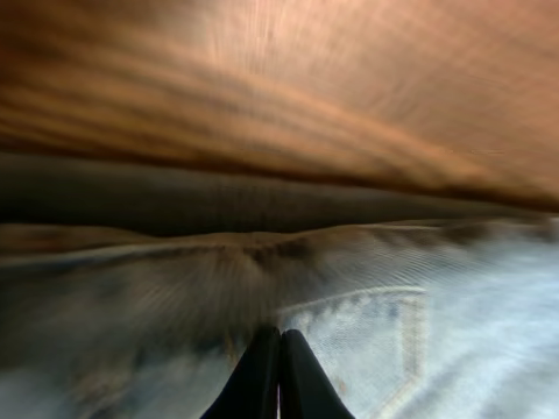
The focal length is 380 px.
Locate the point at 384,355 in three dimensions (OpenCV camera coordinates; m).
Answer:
(0.039, 0.054, 0.140)

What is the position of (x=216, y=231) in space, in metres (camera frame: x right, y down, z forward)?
(-0.020, 0.007, 0.121)

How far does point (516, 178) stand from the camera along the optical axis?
0.481 feet

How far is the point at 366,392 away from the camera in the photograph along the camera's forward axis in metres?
0.14

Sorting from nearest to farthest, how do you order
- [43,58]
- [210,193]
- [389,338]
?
[43,58] < [210,193] < [389,338]

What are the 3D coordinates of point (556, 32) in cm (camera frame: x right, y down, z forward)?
(8.9, -5.7, 12.0)

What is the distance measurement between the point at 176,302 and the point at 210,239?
0.02 m

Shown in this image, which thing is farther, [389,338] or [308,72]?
[389,338]

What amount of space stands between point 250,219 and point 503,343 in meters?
0.13

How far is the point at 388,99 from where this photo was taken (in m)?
0.12

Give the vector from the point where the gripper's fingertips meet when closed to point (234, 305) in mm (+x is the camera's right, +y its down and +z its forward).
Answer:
(-13, -5, 19)

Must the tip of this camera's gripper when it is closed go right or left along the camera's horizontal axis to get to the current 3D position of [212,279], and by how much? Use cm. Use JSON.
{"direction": "left", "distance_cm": 2.0}

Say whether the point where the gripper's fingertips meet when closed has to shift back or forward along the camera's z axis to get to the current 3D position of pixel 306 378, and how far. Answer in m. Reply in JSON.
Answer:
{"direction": "back", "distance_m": 0.030}

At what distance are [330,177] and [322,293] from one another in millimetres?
39

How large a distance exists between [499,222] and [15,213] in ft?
0.53

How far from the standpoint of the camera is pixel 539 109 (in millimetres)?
134

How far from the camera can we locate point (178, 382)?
110 millimetres

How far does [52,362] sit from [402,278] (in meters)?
0.11

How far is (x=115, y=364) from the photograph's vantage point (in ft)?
0.35

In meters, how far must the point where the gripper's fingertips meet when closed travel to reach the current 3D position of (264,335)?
0.01

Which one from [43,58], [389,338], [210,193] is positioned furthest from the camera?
[389,338]

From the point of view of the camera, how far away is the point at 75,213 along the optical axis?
0.358 feet

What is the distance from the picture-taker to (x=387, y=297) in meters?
0.13

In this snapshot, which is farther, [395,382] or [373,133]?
[395,382]

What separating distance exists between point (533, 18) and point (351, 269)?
3.84 inches

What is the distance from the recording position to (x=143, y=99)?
10.1 cm

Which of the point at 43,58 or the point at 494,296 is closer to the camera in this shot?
the point at 43,58
